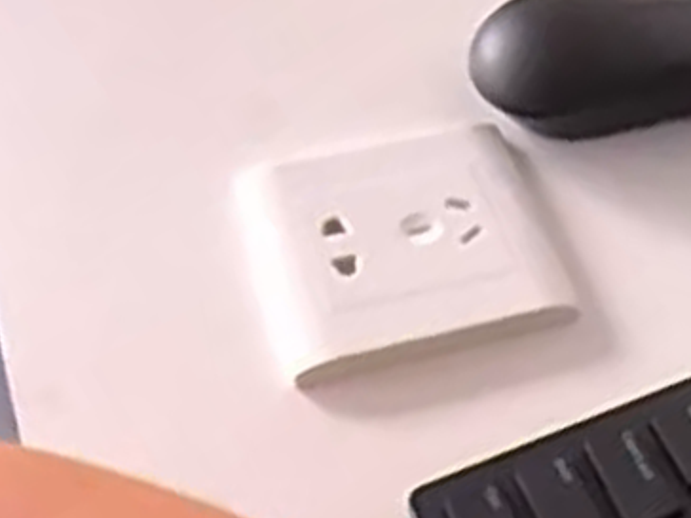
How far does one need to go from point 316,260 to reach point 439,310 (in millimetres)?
43

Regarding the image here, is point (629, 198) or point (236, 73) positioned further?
point (236, 73)

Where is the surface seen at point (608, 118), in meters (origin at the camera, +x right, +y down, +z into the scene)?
(0.087, -0.047, 0.461)

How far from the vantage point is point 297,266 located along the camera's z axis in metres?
0.43

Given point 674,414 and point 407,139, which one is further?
point 407,139

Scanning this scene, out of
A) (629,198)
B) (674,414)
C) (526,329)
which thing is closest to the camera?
(674,414)

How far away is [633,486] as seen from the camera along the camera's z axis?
34.8cm

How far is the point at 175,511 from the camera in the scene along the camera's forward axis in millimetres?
299

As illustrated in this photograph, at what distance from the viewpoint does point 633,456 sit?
0.35 m

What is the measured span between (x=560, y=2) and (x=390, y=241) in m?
0.11

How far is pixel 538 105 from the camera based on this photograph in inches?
18.04

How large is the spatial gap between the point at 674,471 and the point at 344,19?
0.23 metres

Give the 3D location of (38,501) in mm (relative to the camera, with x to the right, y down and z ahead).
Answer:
(-60, 48, 303)

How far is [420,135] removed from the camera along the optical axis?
45.8 cm

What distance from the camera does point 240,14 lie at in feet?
1.72

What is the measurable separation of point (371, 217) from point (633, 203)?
0.279 feet

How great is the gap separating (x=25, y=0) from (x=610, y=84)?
0.705ft

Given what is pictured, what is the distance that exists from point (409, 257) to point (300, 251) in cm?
3.2

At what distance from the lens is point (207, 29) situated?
20.44 inches

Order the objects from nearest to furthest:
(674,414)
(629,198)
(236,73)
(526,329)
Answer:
1. (674,414)
2. (526,329)
3. (629,198)
4. (236,73)

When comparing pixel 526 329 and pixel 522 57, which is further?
pixel 522 57

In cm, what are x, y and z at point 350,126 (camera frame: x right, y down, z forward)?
(0.2, -4.4, 47.1)

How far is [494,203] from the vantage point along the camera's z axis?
0.44 meters
